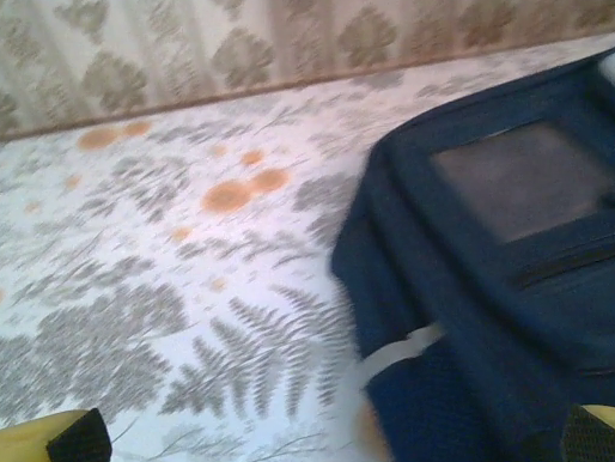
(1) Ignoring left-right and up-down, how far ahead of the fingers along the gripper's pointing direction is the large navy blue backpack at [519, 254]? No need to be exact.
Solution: 11cm
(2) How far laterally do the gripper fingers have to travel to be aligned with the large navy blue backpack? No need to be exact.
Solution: Right: 8cm
